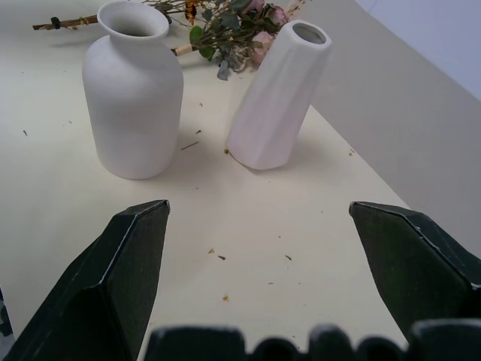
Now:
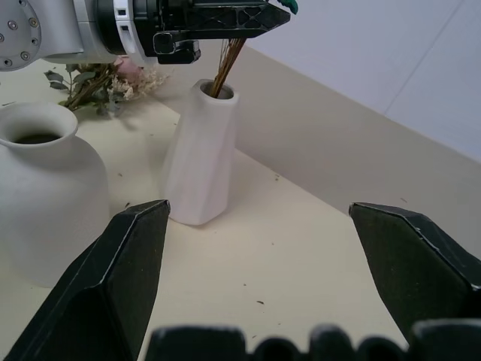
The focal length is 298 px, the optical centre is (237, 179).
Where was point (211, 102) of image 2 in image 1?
[298, 43]
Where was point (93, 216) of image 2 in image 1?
[162, 122]
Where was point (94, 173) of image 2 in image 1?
[172, 81]
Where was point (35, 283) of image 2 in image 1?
[107, 167]
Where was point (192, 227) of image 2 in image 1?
[248, 169]
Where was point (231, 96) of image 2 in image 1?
[322, 42]
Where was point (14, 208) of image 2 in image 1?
[103, 91]
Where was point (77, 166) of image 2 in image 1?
[159, 69]
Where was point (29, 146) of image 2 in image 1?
[125, 37]
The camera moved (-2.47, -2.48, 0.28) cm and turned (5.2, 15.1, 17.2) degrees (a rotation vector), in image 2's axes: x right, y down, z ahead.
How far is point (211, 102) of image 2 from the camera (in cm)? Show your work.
In image 1: (298, 43)
Lens distortion: small
Corrected for the turn = (298, 43) rotated by (-5.2, -15.1, -17.2) degrees = (182, 75)
Shift in x = 182 - 211 = -29 px
Pixels from centre = 182 - 237 = -55 px
Depth = (focal length * move right - pixels from centre * move ahead) / shift = (298 * (-2.47) - (-55) * 0.28) / (-29) = (-736.06 - (-15.4)) / (-29) = -720.66 / (-29) = 24.9 cm
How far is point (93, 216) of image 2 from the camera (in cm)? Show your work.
In image 1: (162, 122)
Lens distortion: small
Corrected for the turn = (162, 122) rotated by (-5.2, -15.1, -17.2) degrees = (61, 184)
Shift in x = 61 - 93 = -32 px
Pixels from centre = 61 - 237 = -176 px
Depth = (focal length * move right - pixels from centre * move ahead) / shift = (298 * (-2.47) - (-176) * 0.28) / (-32) = (-736.06 - (-49.28)) / (-32) = -686.78 / (-32) = 21.5 cm
